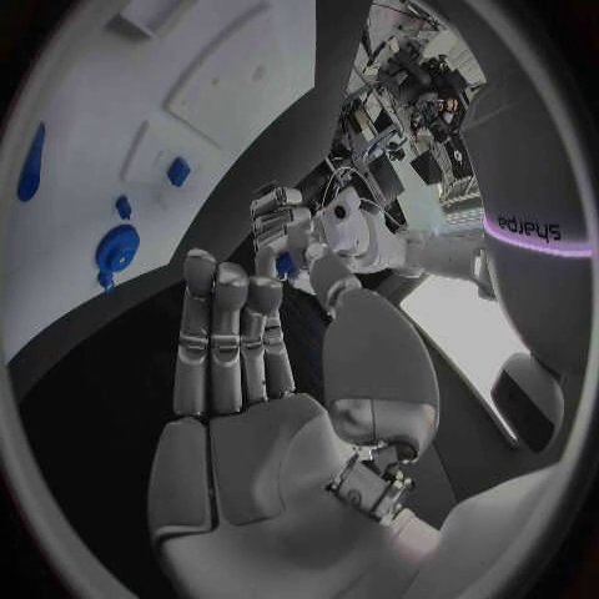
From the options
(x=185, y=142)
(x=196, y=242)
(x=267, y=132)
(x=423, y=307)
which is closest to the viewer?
(x=185, y=142)

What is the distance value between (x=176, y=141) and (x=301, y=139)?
0.966 ft

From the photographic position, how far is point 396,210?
2.581 meters

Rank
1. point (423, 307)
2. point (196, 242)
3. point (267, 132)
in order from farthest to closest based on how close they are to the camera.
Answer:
point (423, 307) > point (196, 242) > point (267, 132)

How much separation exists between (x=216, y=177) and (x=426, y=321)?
8.066ft

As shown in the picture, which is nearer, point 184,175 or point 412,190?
point 184,175

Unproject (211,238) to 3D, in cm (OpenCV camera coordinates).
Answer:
(-22.1, -12.8, 40.9)

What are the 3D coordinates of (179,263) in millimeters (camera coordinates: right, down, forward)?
(-283, -69, 355)

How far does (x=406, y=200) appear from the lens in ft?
8.420

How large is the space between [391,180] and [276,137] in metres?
1.374

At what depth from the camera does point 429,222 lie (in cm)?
249.5

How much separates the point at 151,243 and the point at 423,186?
385.6 cm

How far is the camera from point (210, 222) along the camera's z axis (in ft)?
1.091

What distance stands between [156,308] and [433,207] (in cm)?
402.3

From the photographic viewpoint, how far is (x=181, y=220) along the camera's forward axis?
0.234 metres

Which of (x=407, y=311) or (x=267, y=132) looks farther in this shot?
(x=407, y=311)

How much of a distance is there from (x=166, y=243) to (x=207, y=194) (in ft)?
0.339

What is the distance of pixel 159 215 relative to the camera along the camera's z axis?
0.571 ft

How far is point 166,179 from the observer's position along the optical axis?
140mm

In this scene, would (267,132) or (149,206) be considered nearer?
(149,206)

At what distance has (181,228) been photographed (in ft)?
0.830

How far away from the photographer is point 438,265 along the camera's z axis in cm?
35.7

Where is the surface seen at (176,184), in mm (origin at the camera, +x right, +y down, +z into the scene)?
(-124, -97, 137)
